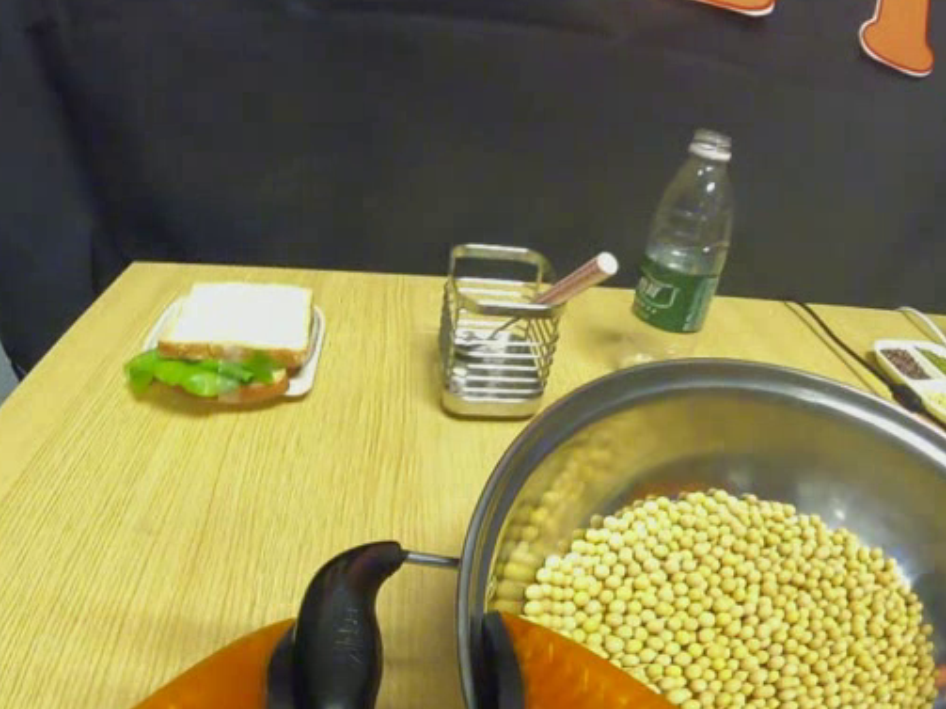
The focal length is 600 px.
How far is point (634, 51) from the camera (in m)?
0.549
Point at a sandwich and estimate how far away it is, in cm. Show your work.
Position in the image: (230, 348)
Opposite edges: (156, 339), (308, 346)
Span in pixels = sqrt((308 - 156)^2 + (346 - 339)^2) = 152 px
Physical span: about 10.4 cm
Depth = focal length * physical span / span in pixels = 600 * 10.4 / 152 = 41.1 cm
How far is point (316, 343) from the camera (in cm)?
46.3
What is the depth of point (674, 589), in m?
0.198
